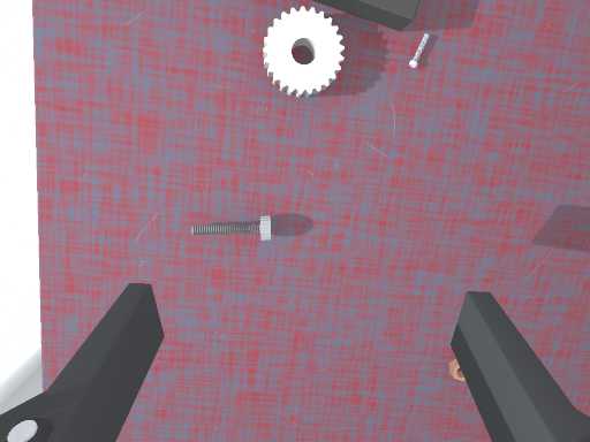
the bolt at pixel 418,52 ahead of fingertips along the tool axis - 14.1 centimetres
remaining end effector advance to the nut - 8.3 centimetres
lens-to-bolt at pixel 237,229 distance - 20.9 centimetres
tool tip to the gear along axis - 12.4 centimetres
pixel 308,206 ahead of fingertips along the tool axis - 11.2 centimetres
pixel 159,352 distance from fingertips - 16.1 centimetres
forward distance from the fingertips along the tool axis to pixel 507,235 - 12.0 centimetres
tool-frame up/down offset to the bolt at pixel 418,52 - 6.5 centimetres up
